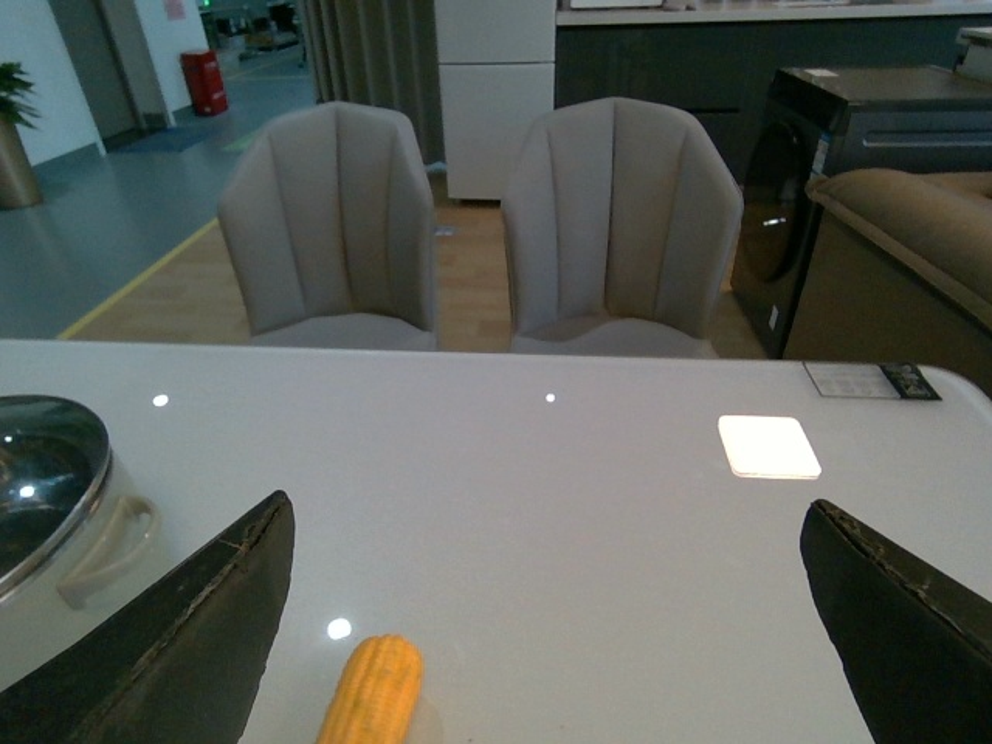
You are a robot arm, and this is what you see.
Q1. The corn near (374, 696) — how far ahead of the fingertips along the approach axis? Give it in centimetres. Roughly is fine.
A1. approx. 15 cm

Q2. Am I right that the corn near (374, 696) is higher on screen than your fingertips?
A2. no

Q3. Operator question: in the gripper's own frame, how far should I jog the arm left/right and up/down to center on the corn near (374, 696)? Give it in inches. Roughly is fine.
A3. left 3 in and down 11 in

